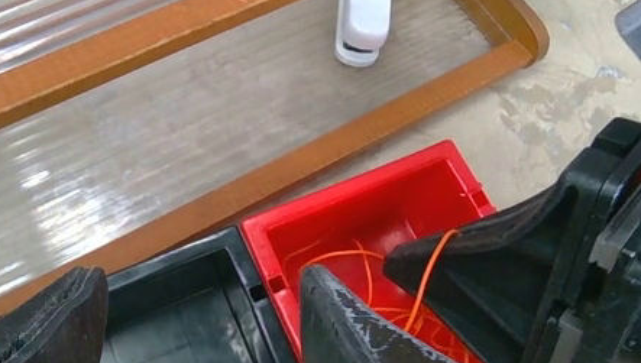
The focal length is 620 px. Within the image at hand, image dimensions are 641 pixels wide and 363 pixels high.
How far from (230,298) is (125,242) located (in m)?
0.07

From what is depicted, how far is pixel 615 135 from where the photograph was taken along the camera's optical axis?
22.5 centimetres

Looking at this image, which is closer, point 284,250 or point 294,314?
point 294,314

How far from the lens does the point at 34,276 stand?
34.8 cm

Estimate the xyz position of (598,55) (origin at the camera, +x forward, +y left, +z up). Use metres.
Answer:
(0.503, -0.208, 0.096)

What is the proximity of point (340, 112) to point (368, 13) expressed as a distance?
0.07 m

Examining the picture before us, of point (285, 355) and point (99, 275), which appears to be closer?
point (99, 275)

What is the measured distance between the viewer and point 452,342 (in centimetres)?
36.9

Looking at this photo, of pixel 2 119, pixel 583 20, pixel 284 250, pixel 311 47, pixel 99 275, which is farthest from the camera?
pixel 583 20

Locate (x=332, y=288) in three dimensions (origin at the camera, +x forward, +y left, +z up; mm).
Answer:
(123, -2, -21)

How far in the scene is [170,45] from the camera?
251 millimetres

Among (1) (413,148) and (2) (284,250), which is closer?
(2) (284,250)

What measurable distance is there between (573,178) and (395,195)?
14.5 cm

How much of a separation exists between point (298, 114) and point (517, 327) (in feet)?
0.73

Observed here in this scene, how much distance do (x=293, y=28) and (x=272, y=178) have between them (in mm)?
132

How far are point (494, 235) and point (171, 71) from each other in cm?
25.8

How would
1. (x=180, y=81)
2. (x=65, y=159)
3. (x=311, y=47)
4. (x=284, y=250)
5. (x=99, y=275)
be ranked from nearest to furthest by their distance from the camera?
(x=99, y=275)
(x=284, y=250)
(x=65, y=159)
(x=180, y=81)
(x=311, y=47)

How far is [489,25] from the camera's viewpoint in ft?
1.56

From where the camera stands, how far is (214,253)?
0.29 metres

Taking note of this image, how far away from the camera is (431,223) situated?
36.5 cm

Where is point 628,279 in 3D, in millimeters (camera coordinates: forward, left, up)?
(193, -88, -28)

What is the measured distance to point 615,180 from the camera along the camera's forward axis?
20.1 cm

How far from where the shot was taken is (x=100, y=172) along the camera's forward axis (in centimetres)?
38.2
